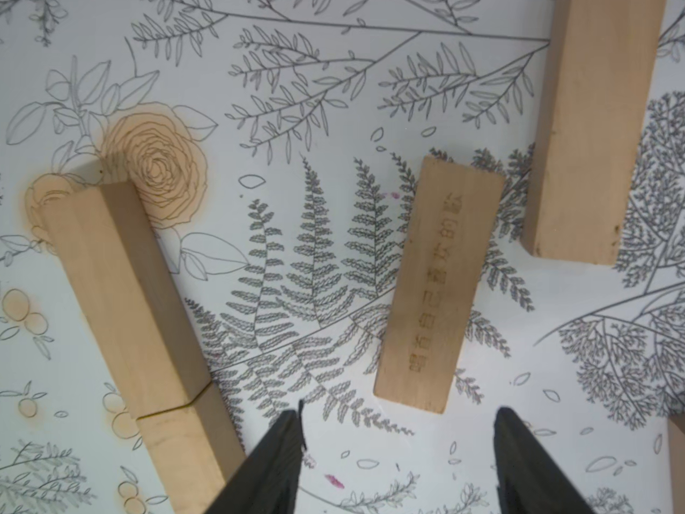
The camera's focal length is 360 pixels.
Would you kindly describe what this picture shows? Several light wooden blocks, one engraved with characters, lie on a white surface printed with line drawings of leaves and flowers, with two dark gripper fingers at the bottom edge.
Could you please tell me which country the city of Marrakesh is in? Morocco
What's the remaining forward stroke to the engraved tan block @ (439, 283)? 3.1 centimeters
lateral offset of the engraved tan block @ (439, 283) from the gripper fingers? right 1.4 centimeters
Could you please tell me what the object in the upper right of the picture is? A wooden block
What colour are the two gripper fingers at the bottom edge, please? Black
